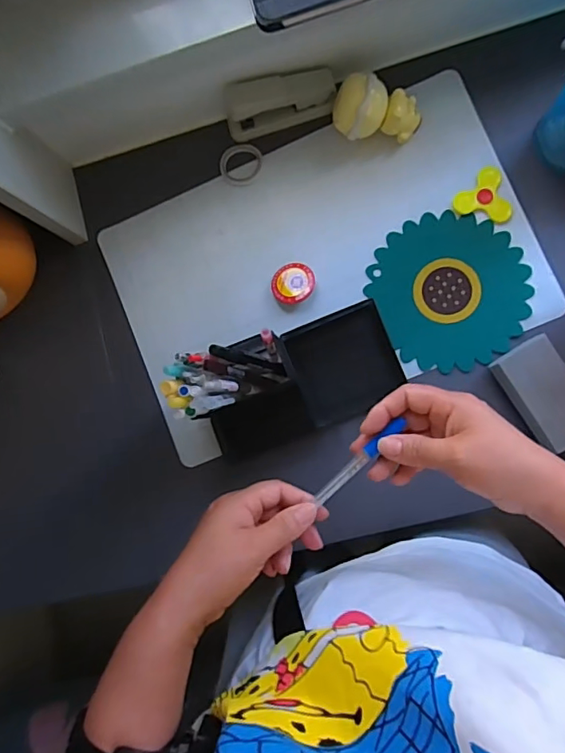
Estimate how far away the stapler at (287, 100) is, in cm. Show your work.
Opposite edges: (226, 115), (336, 90)
Physical size ≈ 12.2 cm
Size in the image = √((336 - 226)² + (115 - 90)²) = 113 px
Focal length ≈ 510 px
Depth = focal length × physical size / size in the image = 510 × 12.2 / 113 = 55.1 cm
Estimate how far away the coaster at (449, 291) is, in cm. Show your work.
Opposite edges: (363, 291), (533, 291)
Physical size ≈ 18.4 cm
Size in the image = 533 - 363 = 170 px
Depth = focal length × physical size / size in the image = 510 × 18.4 / 170 = 55.2 cm
